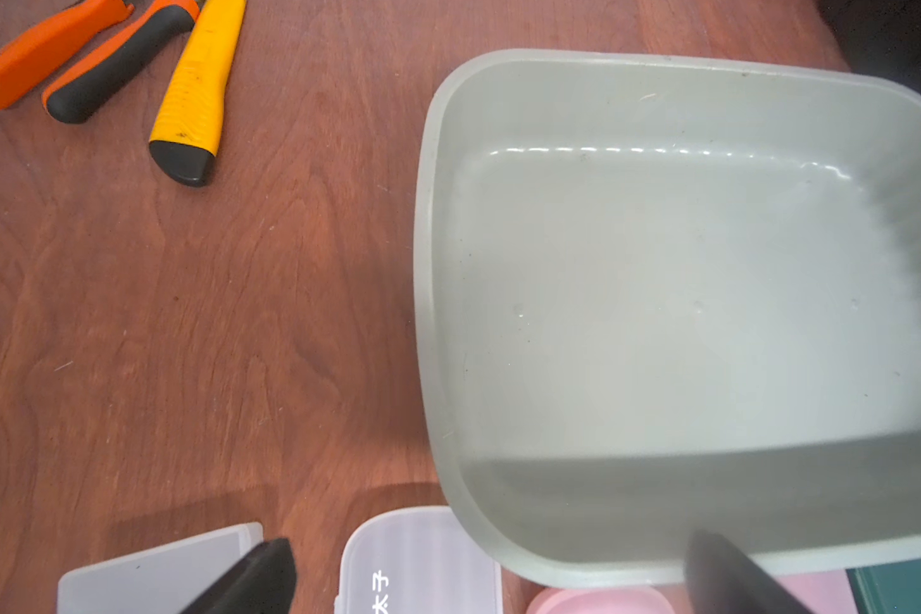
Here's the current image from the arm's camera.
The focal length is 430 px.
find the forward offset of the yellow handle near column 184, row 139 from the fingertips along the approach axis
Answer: 20.3 centimeters
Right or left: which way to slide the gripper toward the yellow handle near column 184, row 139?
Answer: Left
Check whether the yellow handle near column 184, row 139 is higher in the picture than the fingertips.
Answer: Yes
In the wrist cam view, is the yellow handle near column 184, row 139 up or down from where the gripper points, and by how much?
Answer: Up 5.8 centimeters
